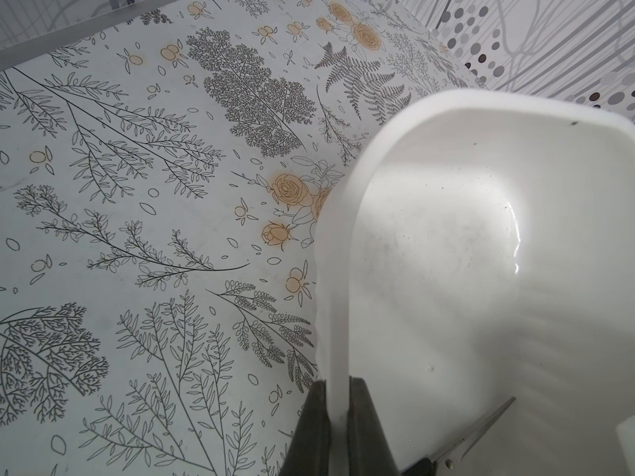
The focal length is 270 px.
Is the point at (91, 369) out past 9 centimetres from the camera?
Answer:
Yes.
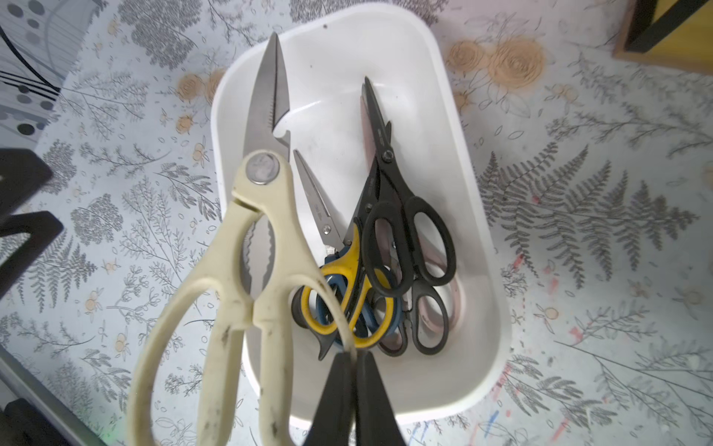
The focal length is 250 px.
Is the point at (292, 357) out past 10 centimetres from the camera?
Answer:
No.
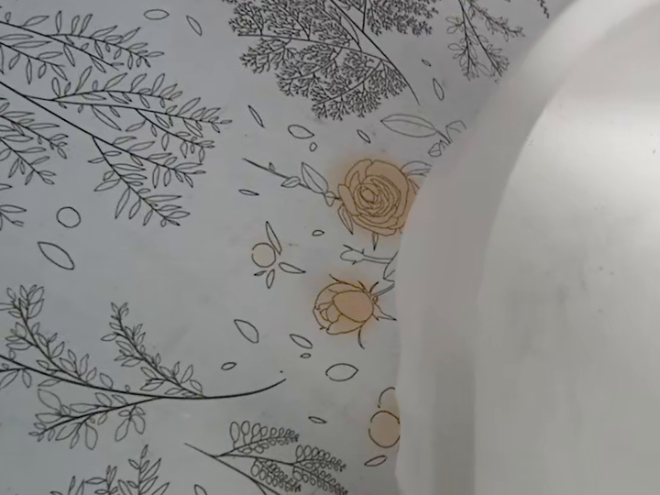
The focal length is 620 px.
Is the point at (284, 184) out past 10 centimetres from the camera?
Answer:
Yes.
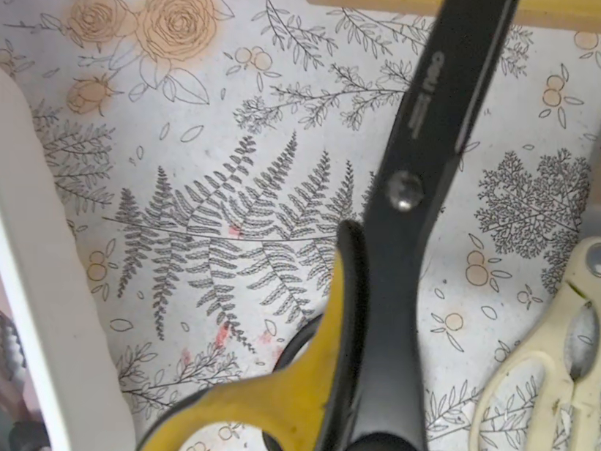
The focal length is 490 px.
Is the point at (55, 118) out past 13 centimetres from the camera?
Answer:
Yes.
